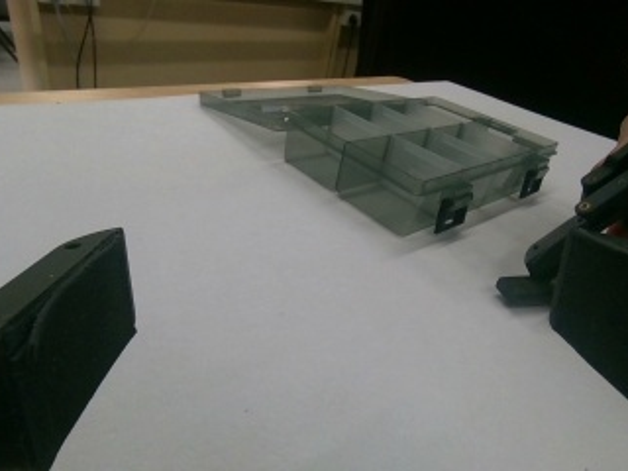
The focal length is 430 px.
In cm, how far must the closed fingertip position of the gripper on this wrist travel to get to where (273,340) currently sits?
8.7

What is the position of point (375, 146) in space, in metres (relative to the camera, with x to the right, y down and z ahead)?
(0.044, -0.064, 0.307)

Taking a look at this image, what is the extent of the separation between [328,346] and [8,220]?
18.1cm

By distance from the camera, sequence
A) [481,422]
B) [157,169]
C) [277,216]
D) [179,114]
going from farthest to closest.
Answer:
1. [179,114]
2. [157,169]
3. [277,216]
4. [481,422]

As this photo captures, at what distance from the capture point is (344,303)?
0.696 ft

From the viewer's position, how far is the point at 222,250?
0.23 meters

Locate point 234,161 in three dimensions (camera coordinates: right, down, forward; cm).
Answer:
(-6.2, -5.7, 32.8)

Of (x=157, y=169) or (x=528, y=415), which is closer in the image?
(x=528, y=415)

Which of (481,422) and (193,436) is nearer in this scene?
(193,436)

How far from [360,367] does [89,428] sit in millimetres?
103

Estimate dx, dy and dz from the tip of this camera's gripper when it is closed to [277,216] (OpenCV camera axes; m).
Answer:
(-0.028, -0.014, 0.159)

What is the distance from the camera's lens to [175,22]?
1.49m

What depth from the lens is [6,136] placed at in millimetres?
298

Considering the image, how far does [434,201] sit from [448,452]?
15.2 cm

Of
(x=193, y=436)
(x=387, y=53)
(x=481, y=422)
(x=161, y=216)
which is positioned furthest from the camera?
(x=387, y=53)

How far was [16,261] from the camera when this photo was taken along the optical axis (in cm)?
19.4

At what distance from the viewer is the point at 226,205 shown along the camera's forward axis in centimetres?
27.2

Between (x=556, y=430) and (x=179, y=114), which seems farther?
(x=179, y=114)

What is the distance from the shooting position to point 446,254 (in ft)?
0.88

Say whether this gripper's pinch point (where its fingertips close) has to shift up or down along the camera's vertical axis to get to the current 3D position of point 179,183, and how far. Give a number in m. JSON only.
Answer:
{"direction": "up", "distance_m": 0.037}

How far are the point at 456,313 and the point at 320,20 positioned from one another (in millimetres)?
1875

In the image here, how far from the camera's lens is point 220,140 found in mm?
358

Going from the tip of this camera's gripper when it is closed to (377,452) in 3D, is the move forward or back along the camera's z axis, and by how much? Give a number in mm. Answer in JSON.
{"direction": "forward", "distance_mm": 37}

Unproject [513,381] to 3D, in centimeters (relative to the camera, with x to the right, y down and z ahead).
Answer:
(8.7, 6.4, 18.9)

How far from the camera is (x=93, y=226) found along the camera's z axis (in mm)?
228

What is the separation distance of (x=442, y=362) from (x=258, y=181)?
179 millimetres

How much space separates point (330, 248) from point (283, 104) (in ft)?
0.86
